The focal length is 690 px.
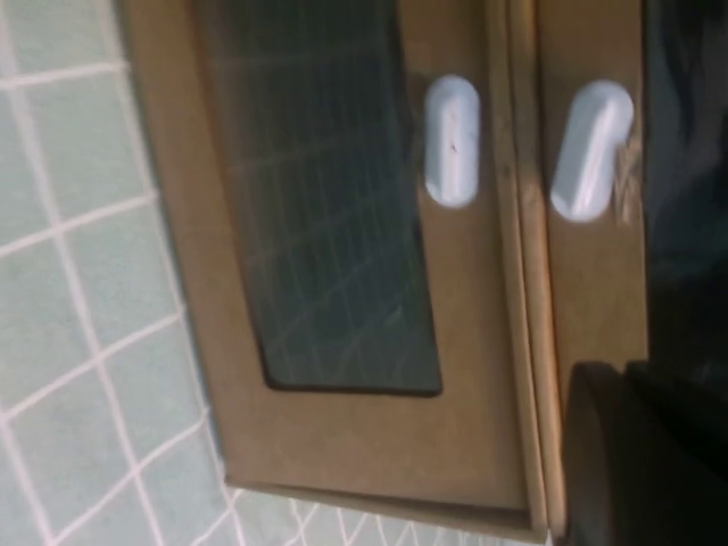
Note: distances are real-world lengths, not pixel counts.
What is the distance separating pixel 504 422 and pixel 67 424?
0.476 ft

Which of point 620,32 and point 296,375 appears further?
point 296,375

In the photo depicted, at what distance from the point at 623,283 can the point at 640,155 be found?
3.7 cm

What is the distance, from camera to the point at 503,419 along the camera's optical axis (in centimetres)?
23.0

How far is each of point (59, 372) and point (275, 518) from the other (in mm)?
147

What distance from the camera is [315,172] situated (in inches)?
9.21

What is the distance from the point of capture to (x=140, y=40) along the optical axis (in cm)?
24.4

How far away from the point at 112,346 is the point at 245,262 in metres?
0.056

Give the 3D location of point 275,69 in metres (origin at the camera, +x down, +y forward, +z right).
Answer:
(-0.070, 0.228, -0.026)

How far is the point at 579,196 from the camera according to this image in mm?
195

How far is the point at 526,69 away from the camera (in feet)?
0.623

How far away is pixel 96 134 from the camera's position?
0.242 metres

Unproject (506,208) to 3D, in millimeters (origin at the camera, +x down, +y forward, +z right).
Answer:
(-21, 203, 45)

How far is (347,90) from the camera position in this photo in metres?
0.219

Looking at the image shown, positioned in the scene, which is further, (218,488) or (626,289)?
(218,488)

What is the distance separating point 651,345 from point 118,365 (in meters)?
0.179

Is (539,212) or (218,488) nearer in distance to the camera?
(539,212)

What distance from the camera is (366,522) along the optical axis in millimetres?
414

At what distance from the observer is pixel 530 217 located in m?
0.203

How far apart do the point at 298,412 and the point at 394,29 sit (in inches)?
5.72

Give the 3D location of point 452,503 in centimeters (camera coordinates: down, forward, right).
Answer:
(8.1, 25.1, 3.5)
